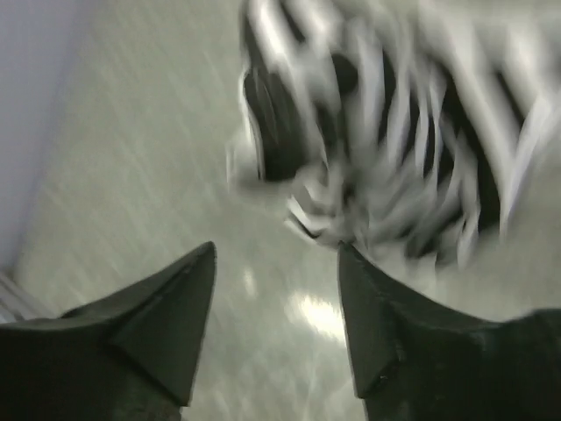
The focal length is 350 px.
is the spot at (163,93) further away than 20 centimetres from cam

Yes.

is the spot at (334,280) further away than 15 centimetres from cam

Yes.

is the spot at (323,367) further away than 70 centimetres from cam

No.

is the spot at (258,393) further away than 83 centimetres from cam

No.

